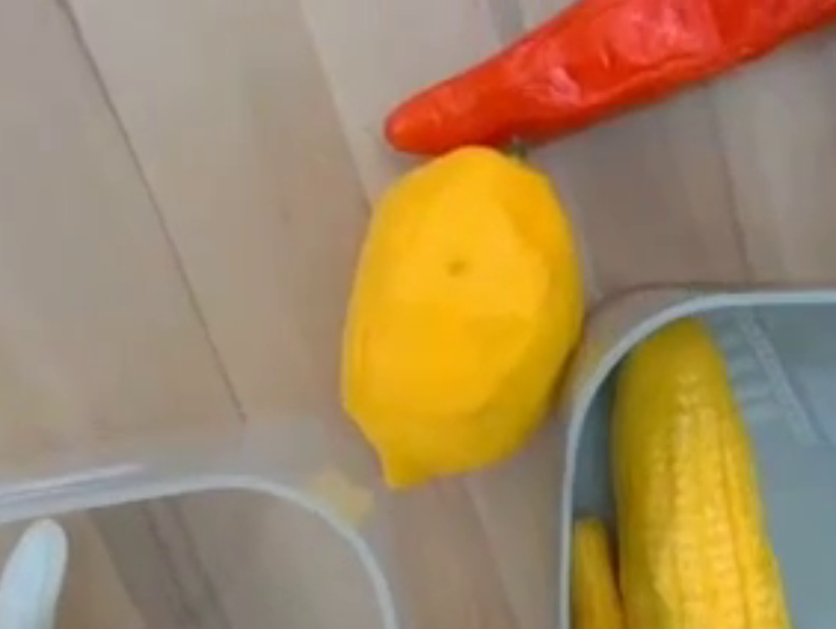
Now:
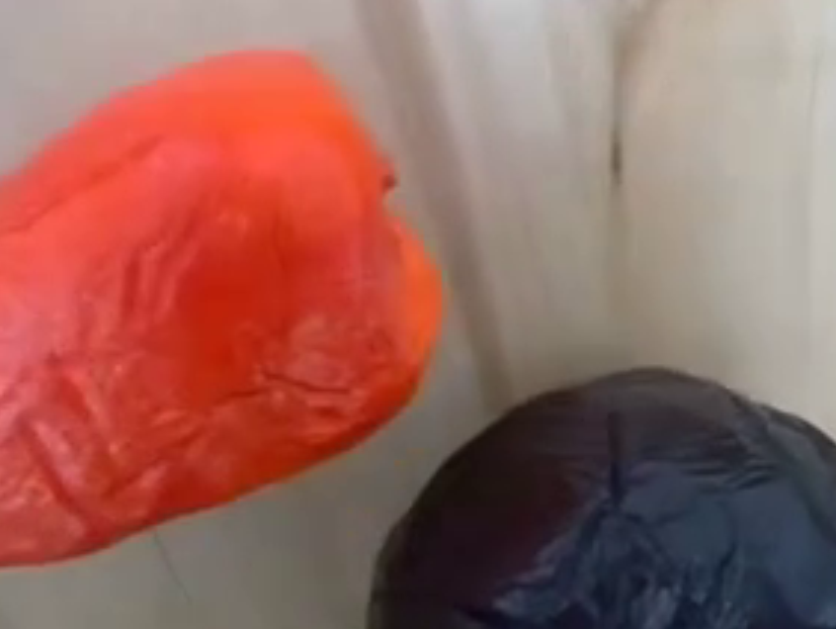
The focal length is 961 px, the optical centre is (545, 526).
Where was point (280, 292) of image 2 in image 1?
out of view
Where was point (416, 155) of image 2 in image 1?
out of view
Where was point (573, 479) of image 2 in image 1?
out of view
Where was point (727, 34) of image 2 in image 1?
out of view
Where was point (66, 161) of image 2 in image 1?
out of view
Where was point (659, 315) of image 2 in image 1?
out of view
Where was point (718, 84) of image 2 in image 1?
out of view
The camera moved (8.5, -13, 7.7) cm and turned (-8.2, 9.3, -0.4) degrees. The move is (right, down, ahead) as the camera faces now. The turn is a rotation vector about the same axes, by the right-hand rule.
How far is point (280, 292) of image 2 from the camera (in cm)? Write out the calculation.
Same point in image 1: out of view, so can't triangulate
Depth by eye ≈ 8.3 cm
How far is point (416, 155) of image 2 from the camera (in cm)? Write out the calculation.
Same point in image 1: out of view, so can't triangulate
Depth by eye ≈ 11.3 cm
